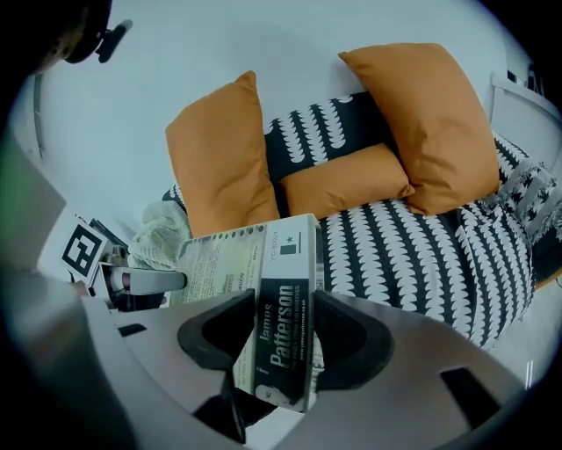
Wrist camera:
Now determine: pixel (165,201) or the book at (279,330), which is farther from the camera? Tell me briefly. Measured from the camera, the farther of pixel (165,201) and the book at (279,330) is pixel (165,201).
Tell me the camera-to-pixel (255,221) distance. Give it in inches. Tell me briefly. The depth of pixel (255,221) is 13.9 inches.
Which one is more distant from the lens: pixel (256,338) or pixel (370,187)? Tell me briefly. Of pixel (256,338) and pixel (370,187), the more remote from the camera is pixel (370,187).
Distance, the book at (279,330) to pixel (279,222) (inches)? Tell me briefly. The real-world distance between the book at (279,330) and pixel (279,222) is approximately 3.5 inches.
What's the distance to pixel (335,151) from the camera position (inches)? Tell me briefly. Pixel (335,151) has a depth from the camera of 14.5 inches.
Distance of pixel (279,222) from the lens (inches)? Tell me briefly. In camera coordinates, pixel (279,222) has a depth of 4.7 inches.
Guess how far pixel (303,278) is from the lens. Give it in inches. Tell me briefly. Pixel (303,278) lies at roughly 3.8 inches from the camera.
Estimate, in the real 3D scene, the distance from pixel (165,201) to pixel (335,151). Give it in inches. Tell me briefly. The straight-line distance between pixel (165,201) and pixel (335,151) is 33.0 inches.
